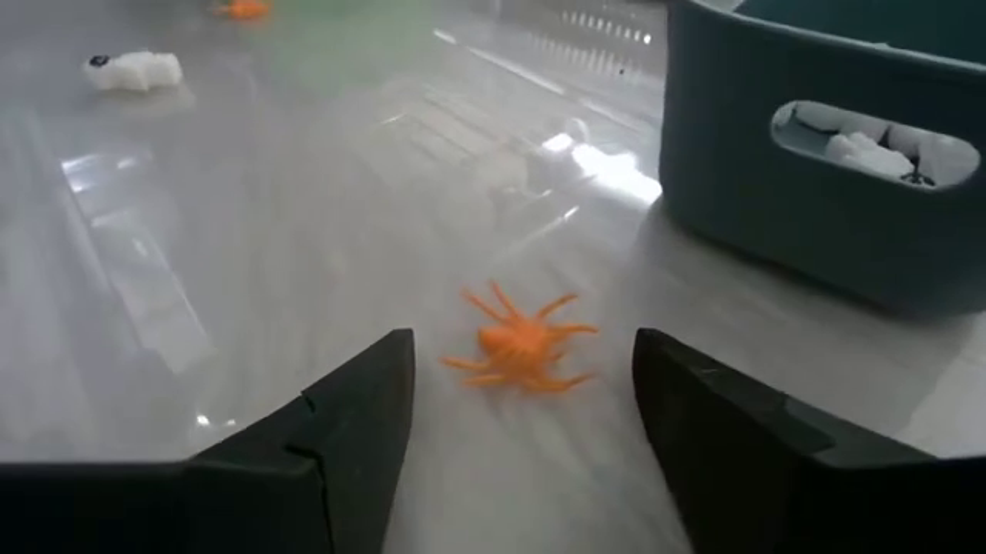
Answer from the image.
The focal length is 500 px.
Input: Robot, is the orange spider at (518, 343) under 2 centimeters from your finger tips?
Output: Yes
